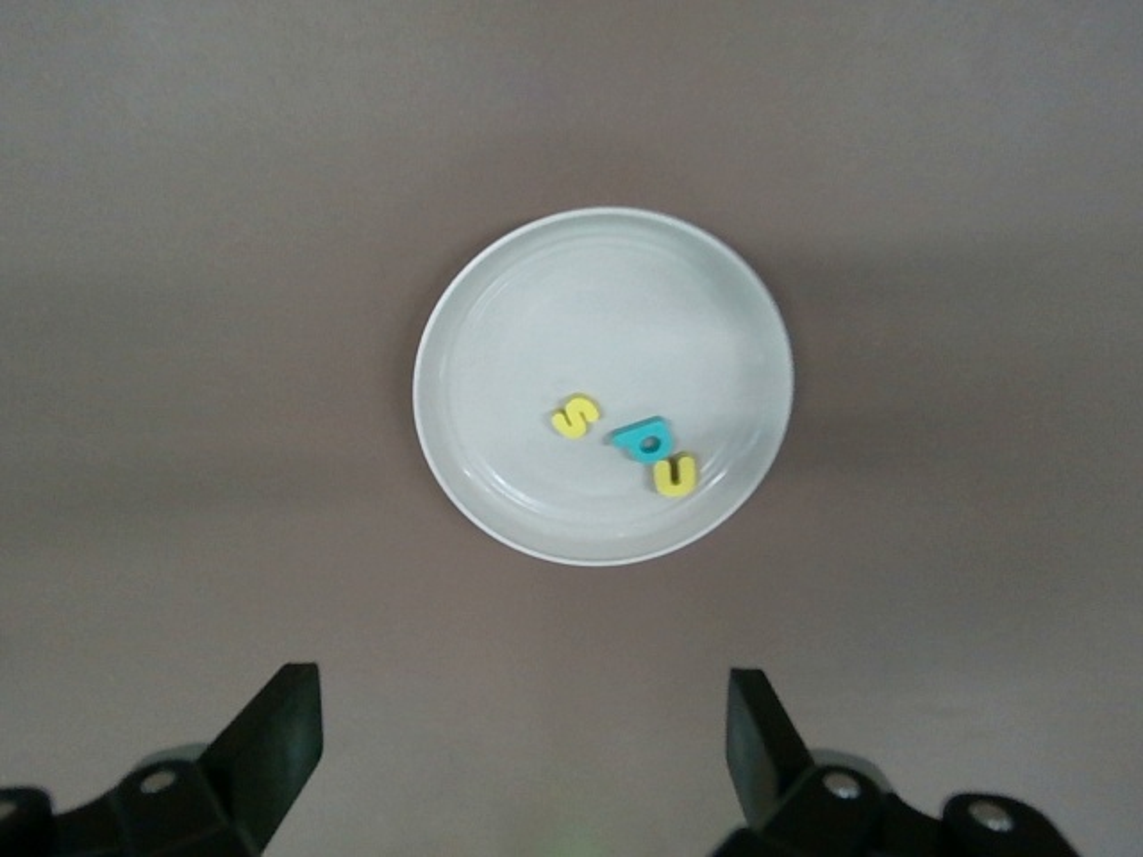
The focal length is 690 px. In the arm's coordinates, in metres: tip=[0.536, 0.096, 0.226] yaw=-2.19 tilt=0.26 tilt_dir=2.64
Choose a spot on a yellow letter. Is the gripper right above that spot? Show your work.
Yellow letter: at (577, 415)
Spot straight below the gripper: (538, 388)
Offset right in the picture ≈ 0.021 m
Offset up in the picture ≈ -0.014 m
Picture right, in the arm's axes = (cos(yaw), sin(yaw)) = (cos(-2.19), sin(-2.19)) = (-0.580, -0.814)
Picture up, in the arm's axes = (-sin(yaw), cos(yaw)) = (0.814, -0.580)
Move = offset right × picture right + offset up × picture up = 0.021 × (-0.580, -0.814) + (-0.014) × (0.814, -0.580) = (-0.024, -0.009) m
Goal = tip + move = (0.536, 0.096) + (-0.024, -0.009) = (0.512, 0.087) m
Distance to move = √((-0.024)² + (-0.009)²) = 0.026 m
Lined up (within 0.02 m)? 0.026 ≥ 0.02, so no
